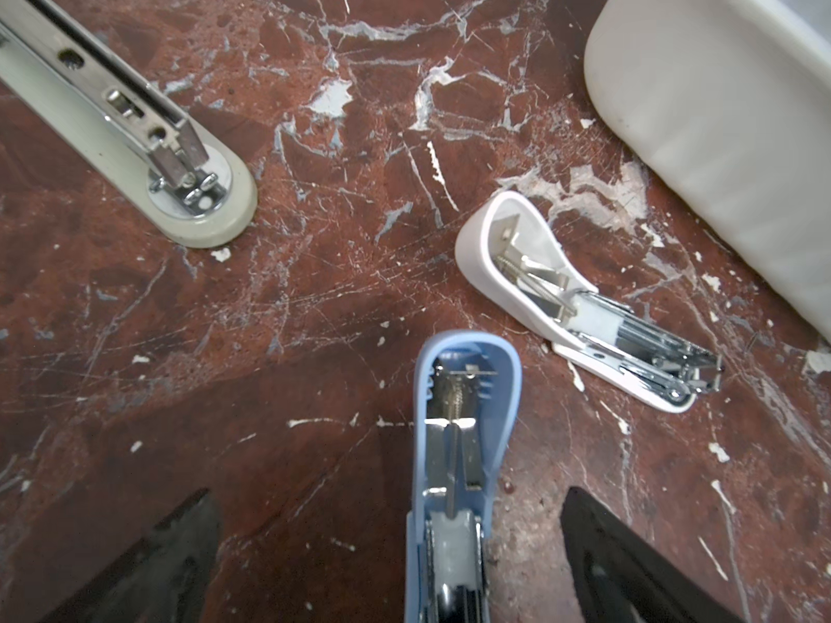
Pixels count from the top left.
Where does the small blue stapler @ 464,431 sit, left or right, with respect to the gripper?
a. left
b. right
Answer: b. right
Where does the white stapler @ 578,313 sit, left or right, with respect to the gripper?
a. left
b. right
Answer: b. right
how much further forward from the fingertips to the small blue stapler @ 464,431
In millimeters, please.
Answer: 13 millimeters
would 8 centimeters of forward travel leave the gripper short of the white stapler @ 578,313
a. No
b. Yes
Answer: a. No
